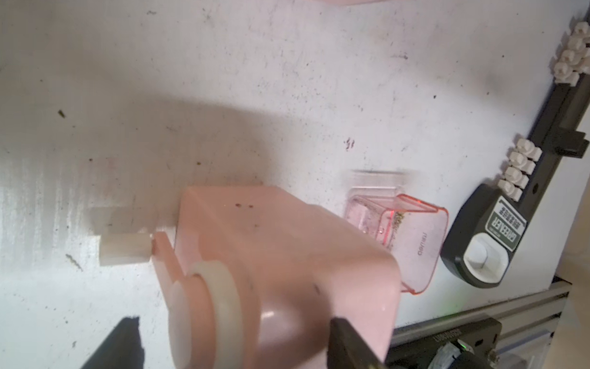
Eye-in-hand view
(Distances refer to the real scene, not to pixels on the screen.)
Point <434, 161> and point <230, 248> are two hundred millimetres apart.
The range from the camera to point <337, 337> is ninety-four millimetres.
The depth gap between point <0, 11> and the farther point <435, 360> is two hundred thirty-nine millimetres.
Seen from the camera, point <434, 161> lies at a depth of two hundred fifty-eight millimetres.
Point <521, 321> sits four hundred sixty-five millimetres from the camera.
